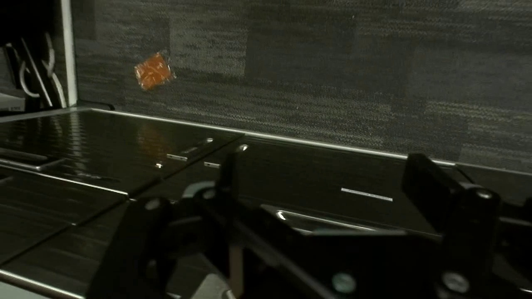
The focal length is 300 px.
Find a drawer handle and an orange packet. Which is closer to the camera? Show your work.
Drawer handle: at (323, 222), depth: about 47.0 cm
Orange packet: at (152, 71), depth: about 124.8 cm
Comparison: 47.0 < 124.8
Closer: drawer handle
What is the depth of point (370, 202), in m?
0.559
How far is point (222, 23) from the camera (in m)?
1.133
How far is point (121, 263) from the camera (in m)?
0.079
